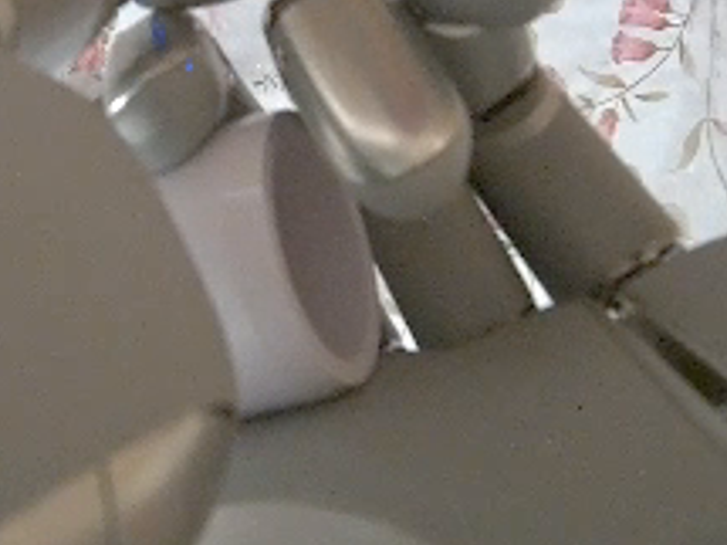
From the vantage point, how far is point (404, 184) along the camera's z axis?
0.083 meters

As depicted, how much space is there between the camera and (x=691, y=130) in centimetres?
47.9

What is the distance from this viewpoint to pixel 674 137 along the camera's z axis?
0.485m

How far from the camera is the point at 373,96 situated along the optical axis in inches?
3.26

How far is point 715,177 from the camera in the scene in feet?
1.578

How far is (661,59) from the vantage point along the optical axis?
1.553ft

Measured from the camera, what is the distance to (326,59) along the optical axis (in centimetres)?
8.5
